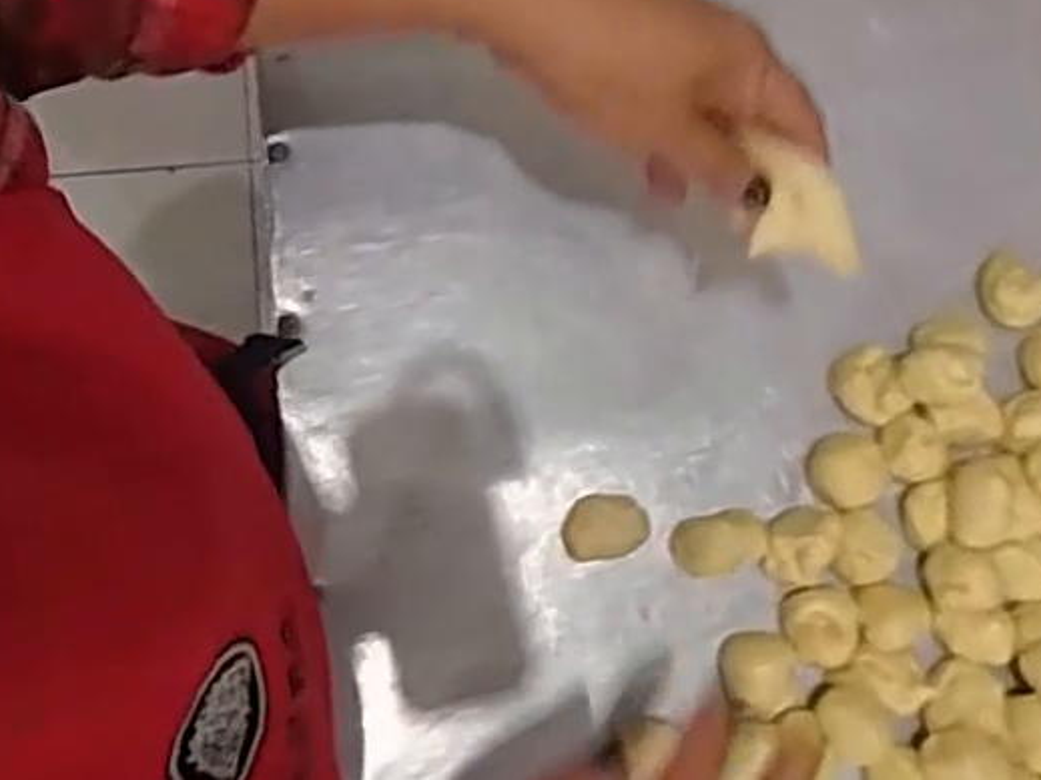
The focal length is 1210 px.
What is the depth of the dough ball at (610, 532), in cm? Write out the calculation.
Opposite edges: (560, 529), (649, 529)
Physical size ≈ 3.8 cm
Apparent size = 649 - 560 = 89 px
Distance from the camera = focal length * physical size / apparent size = 1210 * 3.8 / 89 = 51.7 cm
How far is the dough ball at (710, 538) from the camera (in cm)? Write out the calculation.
Opposite edges: (670, 554), (764, 533)
Physical size ≈ 4.0 cm
Apparent size = sqrt((764 - 670)^2 + (554 - 533)^2) = 96 px
Distance from the camera = focal length * physical size / apparent size = 1210 * 4.0 / 96 = 50.4 cm
